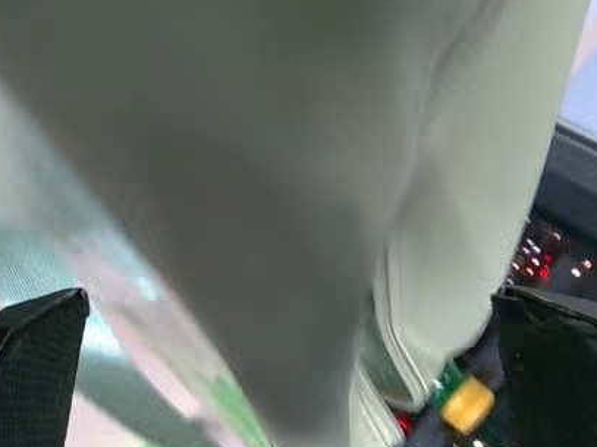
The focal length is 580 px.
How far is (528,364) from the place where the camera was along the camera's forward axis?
8.9 cm

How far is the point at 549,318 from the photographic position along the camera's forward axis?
0.270ft

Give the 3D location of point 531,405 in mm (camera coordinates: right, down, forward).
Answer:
(35, 28, 90)

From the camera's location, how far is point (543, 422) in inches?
3.43

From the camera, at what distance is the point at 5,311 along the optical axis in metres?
0.085

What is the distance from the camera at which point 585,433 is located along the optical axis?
3.12 inches

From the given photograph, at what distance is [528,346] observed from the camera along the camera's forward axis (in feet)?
0.288

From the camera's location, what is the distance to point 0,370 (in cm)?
6.6

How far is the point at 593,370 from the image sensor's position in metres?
0.077

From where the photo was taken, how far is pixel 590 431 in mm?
78
